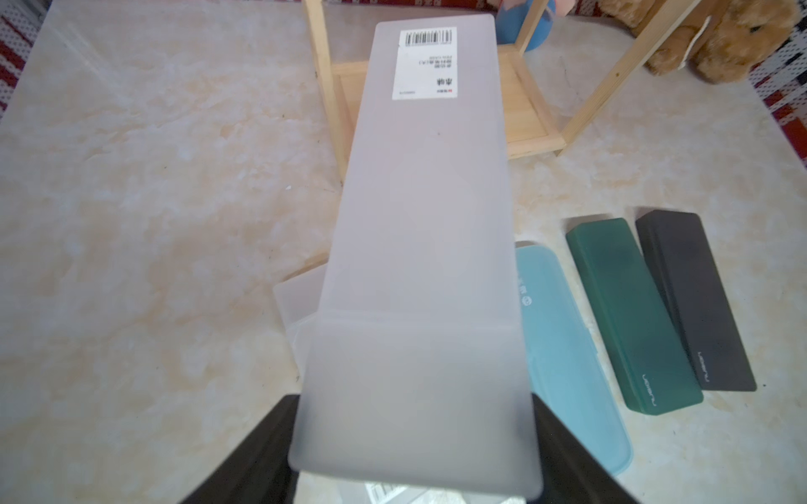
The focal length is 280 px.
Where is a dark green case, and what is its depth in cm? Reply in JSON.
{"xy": [657, 380], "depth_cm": 28.6}
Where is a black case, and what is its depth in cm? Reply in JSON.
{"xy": [679, 259], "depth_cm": 33.9}
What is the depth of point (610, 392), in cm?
28.5
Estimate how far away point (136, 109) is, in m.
0.350
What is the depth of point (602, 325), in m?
0.317
